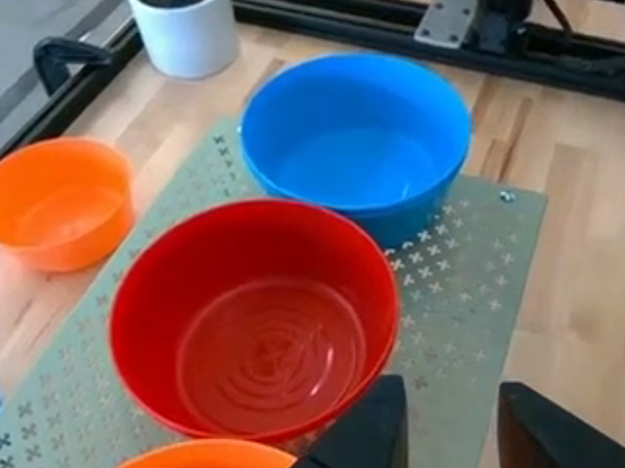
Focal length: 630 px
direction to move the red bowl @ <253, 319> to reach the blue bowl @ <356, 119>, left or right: right
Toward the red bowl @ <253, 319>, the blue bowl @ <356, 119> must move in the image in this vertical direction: down.
